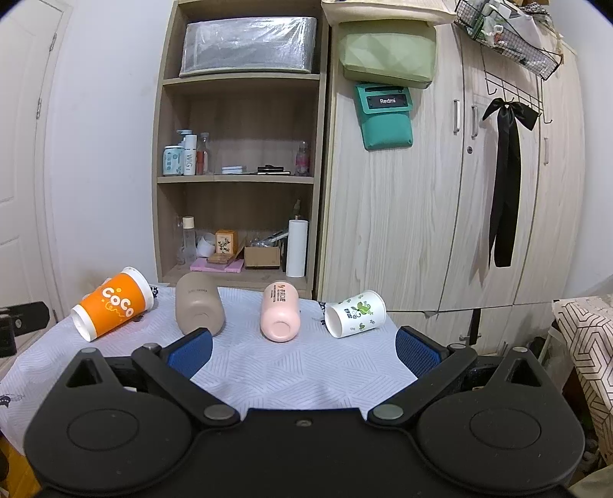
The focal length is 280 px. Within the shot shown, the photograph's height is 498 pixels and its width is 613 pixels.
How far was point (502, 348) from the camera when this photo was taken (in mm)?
948

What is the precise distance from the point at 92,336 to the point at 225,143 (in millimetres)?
839

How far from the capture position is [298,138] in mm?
973

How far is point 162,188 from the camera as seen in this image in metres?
0.782

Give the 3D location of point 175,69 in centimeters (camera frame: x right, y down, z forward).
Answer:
(-39.1, -60.0, 66.2)

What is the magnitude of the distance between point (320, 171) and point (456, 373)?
741 millimetres

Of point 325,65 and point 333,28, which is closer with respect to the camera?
point 333,28

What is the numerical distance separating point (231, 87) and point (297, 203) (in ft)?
1.570

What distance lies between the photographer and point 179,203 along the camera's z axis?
94.2 cm

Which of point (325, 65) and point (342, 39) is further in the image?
point (325, 65)

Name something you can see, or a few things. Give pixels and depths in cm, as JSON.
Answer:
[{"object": "shelf", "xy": [238, 179], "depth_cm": 75.2}]

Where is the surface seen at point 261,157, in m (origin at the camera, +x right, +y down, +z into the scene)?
(-0.150, -0.395, 0.991)

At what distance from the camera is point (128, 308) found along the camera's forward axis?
15.62 inches

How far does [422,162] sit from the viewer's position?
690 mm

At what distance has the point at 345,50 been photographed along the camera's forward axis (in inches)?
20.67

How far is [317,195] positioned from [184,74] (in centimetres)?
53.4

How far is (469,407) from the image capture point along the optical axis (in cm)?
5.3

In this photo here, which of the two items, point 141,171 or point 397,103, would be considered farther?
point 141,171
